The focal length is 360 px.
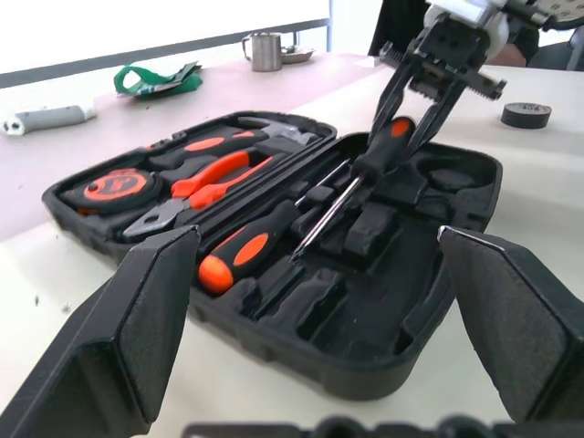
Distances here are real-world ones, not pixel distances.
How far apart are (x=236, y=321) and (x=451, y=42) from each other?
231mm

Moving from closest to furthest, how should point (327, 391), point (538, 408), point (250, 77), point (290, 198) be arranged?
point (538, 408), point (327, 391), point (290, 198), point (250, 77)

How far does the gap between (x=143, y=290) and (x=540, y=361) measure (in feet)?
0.239

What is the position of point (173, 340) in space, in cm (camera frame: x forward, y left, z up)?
(8.1, 2.6, -2.7)

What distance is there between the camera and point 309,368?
5.71 inches

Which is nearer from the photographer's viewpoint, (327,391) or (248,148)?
(327,391)

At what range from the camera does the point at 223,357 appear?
0.167 m

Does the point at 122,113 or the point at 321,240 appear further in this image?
the point at 122,113

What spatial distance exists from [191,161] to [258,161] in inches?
2.26

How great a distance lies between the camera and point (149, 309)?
0.069 m

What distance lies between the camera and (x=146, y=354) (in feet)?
0.220

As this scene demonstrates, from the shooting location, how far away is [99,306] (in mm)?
64

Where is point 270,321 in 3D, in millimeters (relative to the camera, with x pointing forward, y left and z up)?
(160, 9, -45)

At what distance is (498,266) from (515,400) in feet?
0.085

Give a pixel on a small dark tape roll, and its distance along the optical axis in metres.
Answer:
(526, 115), 0.412 metres

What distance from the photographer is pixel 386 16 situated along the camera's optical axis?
3.227ft

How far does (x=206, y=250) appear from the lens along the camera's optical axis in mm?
211

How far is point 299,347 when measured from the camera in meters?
0.144
